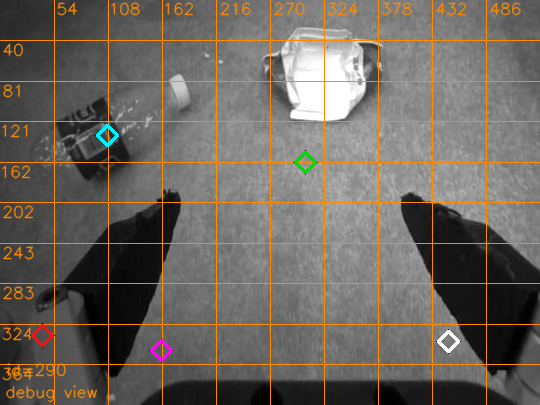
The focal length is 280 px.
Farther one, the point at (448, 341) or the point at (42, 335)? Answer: the point at (448, 341)
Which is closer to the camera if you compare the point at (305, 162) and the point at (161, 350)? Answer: the point at (161, 350)
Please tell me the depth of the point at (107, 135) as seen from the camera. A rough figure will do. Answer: ~0.32 m
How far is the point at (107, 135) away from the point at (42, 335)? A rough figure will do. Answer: ~0.30 m
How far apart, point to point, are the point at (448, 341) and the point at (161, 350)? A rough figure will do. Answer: ~0.26 m
